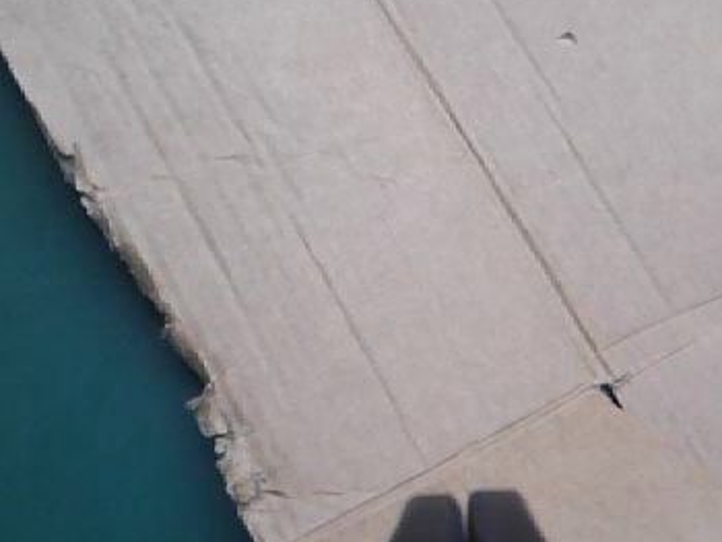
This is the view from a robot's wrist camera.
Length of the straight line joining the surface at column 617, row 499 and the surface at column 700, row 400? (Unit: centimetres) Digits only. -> 3.4
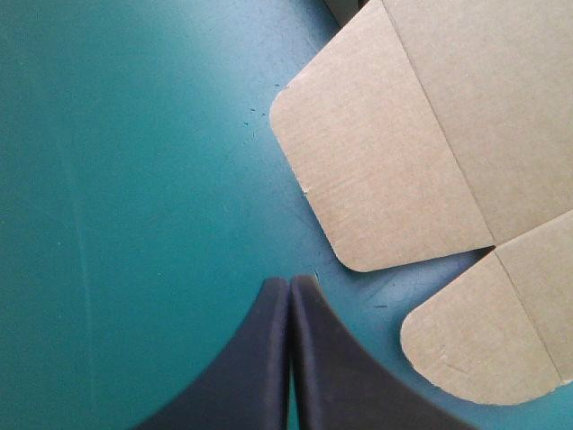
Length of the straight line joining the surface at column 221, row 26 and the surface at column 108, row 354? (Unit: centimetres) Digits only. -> 27.7
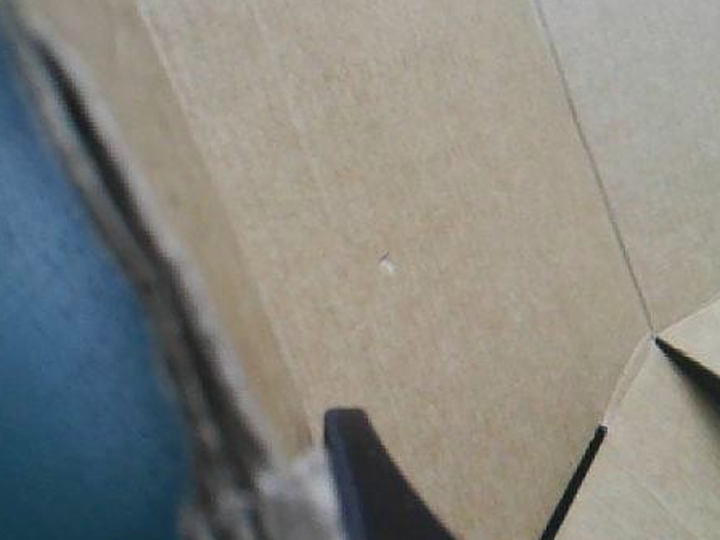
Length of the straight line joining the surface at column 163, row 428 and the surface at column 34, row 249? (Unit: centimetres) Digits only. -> 7.4
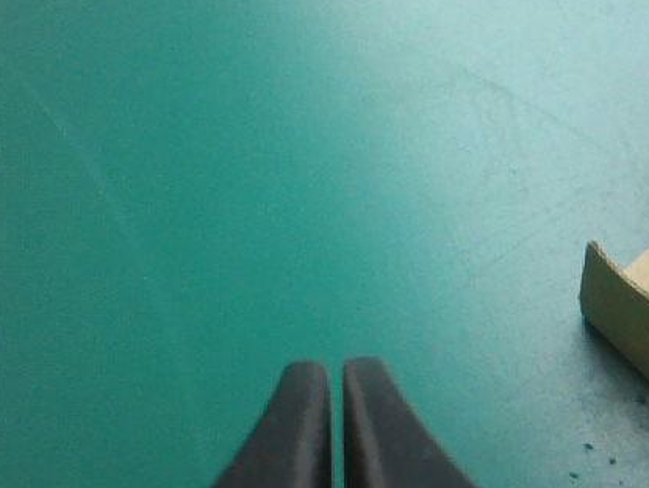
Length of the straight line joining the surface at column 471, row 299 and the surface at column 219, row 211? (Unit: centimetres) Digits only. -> 13.9
